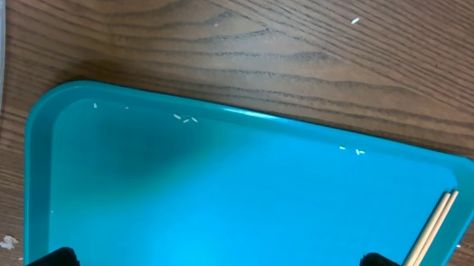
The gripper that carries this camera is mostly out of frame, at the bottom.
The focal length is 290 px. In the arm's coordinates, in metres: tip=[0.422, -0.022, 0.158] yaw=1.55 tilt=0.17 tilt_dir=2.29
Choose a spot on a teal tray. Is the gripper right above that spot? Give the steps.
Teal tray: at (222, 213)
Spot straight below the gripper: (195, 135)
Error right in the picture ≈ 0.024 m
Error up in the picture ≈ -0.075 m
Picture right, in the arm's axes = (cos(yaw), sin(yaw)) = (cos(1.55), sin(1.55)) = (0.021, 1.000)
Picture up, in the arm's axes = (-sin(yaw), cos(yaw)) = (-1.000, 0.021)
Move = error right · picture right + error up · picture up = 0.024 · (0.021, 1.000) + (-0.075) · (-1.000, 0.021) = (0.076, 0.022) m
Target = tip + move = (0.422, -0.022) + (0.076, 0.022) = (0.498, 0.000) m
Length of the move = √(0.076² + 0.022²) = 0.079 m
Lined up (within 0.02 m)? 0.079 ≥ 0.02, so no
